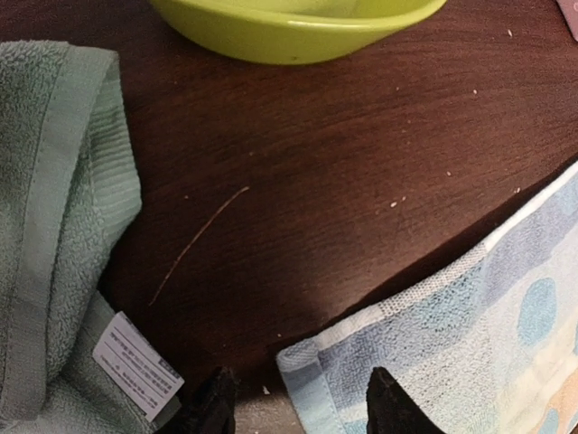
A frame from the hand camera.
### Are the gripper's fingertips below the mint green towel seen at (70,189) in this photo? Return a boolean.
True.

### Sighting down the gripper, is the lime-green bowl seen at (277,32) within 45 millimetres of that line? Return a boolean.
False

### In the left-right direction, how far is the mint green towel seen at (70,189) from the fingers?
73 millimetres to the left.

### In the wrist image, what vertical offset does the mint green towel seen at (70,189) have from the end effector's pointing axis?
65 millimetres up.

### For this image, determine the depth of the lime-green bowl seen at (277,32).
60 millimetres.

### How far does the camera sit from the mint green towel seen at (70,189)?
78 millimetres.

